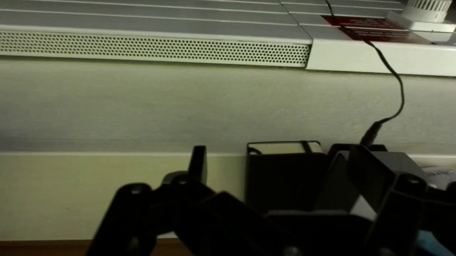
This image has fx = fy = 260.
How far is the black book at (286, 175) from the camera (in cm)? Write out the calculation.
Real size ≈ 7.5 cm
Opposite edges: (245, 177), (323, 175)
Apparent size = sqrt((323 - 245)^2 + (177 - 175)^2) = 78 px
Depth = focal length * real size / apparent size = 260 * 7.5 / 78 = 25.0 cm
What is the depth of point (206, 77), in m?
0.361
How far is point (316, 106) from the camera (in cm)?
31.9
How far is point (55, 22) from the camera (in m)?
0.353
